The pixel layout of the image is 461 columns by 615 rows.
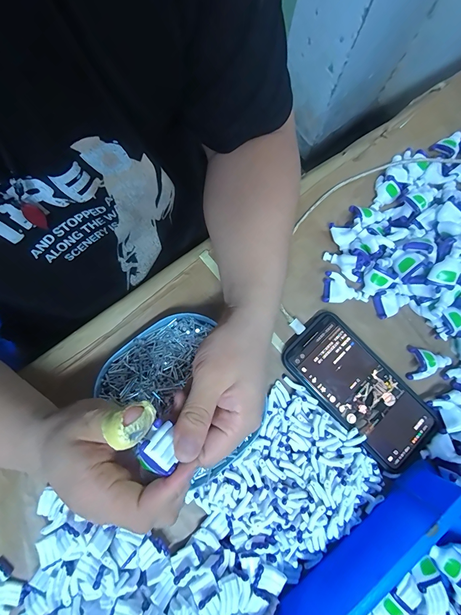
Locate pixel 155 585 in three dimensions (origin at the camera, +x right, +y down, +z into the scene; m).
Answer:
(-0.067, 0.246, 0.263)

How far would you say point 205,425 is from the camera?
0.191 m

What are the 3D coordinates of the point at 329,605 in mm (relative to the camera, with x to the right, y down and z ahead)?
(87, 262, 261)

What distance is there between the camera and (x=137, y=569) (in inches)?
10.54

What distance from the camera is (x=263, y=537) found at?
266 millimetres

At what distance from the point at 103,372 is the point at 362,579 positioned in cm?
30.1

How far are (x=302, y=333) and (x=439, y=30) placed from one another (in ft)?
3.553

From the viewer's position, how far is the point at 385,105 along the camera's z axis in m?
1.091

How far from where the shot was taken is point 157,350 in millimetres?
293

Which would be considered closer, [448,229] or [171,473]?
[171,473]

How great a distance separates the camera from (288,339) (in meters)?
0.320

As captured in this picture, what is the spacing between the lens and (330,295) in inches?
12.64

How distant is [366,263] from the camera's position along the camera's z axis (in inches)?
12.91

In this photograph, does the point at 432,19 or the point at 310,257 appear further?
the point at 432,19

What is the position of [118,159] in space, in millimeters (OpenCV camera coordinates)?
(-91, -120, 241)

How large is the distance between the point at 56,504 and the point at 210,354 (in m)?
0.219

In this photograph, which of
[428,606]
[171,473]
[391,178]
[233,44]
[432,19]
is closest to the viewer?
[171,473]

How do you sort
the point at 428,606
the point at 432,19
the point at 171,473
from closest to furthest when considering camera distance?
1. the point at 171,473
2. the point at 428,606
3. the point at 432,19

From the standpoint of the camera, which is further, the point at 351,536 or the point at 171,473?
the point at 351,536

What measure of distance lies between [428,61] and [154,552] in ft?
4.346

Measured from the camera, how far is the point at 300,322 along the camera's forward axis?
1.041 feet

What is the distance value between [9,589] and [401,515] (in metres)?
0.362

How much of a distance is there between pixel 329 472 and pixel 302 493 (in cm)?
3.2
